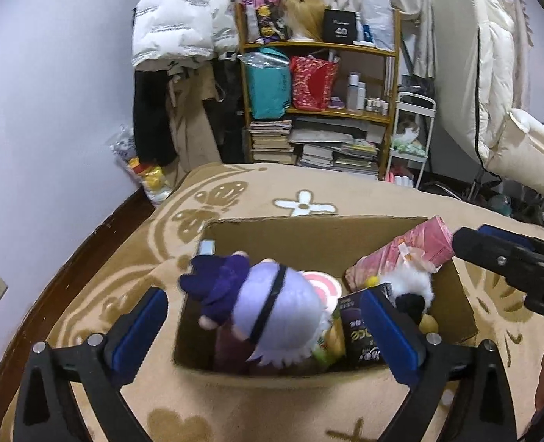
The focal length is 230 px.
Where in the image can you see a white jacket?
(177, 21)

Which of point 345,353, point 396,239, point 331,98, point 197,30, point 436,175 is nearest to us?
point 345,353

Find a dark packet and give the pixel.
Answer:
(362, 331)

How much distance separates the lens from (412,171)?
1.126m

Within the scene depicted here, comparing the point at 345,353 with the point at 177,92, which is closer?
the point at 345,353

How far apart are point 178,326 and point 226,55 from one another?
0.995 meters

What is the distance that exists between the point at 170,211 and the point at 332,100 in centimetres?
96.6

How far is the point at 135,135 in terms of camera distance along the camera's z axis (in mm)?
864

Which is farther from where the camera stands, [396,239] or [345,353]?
[396,239]

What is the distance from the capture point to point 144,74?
0.725 m

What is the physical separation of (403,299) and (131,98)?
1303mm

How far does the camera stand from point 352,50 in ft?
2.519

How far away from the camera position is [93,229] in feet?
3.012

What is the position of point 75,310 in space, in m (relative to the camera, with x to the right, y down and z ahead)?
(-0.316, 0.145, 0.257)

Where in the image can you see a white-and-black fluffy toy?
(411, 289)

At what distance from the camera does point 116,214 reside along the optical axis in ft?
3.414

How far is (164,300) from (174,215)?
14.47 inches

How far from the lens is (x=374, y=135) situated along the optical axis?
40.27 inches

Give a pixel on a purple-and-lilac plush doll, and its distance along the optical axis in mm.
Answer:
(268, 308), 136 mm

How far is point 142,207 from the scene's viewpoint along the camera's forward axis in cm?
119.0

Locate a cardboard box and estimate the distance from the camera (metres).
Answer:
(305, 236), 0.236 metres

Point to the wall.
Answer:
(40, 127)

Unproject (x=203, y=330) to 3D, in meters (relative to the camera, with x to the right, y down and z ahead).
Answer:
(-0.060, 0.097, 0.184)
